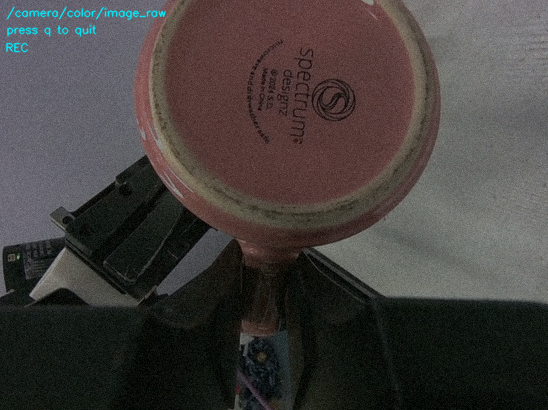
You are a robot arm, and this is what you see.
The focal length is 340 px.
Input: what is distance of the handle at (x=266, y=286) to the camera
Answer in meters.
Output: 0.126 m
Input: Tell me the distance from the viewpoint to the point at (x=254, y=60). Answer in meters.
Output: 0.101 m
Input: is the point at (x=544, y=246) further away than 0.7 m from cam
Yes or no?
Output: no
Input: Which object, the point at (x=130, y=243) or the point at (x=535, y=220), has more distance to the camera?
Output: the point at (x=535, y=220)
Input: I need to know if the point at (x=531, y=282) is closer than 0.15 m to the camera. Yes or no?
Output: no
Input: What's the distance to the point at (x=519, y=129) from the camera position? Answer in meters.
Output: 0.272 m
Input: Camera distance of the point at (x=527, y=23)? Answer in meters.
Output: 0.255 m
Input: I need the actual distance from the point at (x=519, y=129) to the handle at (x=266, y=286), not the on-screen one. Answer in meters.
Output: 0.267 m
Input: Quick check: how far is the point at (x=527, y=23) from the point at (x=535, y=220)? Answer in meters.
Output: 0.155 m
